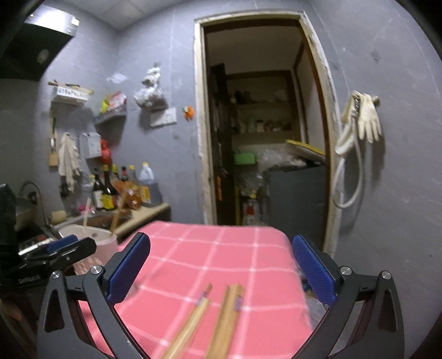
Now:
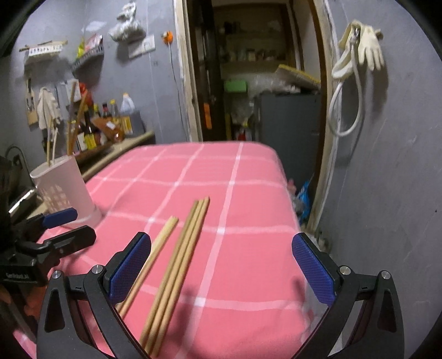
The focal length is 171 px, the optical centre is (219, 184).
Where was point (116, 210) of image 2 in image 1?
[150, 286]
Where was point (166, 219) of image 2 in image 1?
[200, 299]
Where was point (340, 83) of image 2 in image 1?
[342, 158]
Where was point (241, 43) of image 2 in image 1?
[251, 114]
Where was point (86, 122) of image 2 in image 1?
[106, 182]
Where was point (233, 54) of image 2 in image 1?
[243, 125]
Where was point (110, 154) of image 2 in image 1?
[129, 221]
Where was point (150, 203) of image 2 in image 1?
[183, 284]
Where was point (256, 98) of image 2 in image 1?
[265, 173]
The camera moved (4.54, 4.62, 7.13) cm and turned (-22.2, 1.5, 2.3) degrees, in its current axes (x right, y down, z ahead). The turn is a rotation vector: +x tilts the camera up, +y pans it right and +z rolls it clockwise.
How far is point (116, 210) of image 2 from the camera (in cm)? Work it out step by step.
Same point in image 1: (150, 286)
Lens distortion: too large to triangulate
Estimated depth ≈ 27.1 cm
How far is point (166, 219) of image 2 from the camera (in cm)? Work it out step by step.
Same point in image 1: (200, 299)
Lens distortion: too large to triangulate
Estimated depth ≈ 24.4 cm
